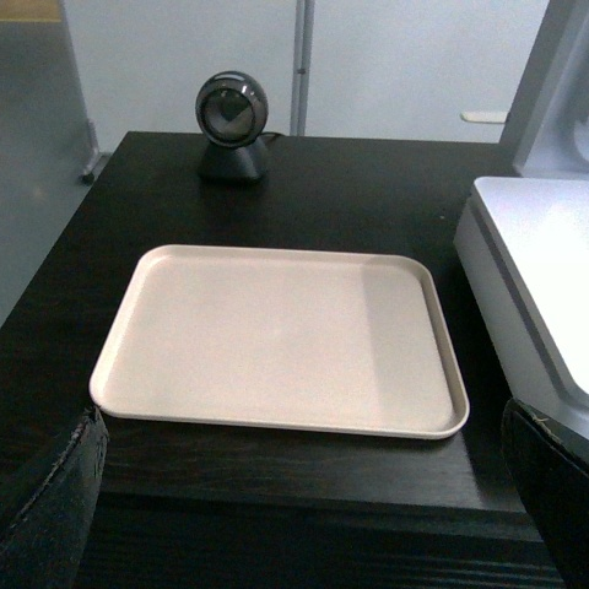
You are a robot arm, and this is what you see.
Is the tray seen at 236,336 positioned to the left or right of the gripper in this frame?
left
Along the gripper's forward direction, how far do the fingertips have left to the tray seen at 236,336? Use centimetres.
30.2
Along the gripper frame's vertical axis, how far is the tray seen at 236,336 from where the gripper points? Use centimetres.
down 18.8
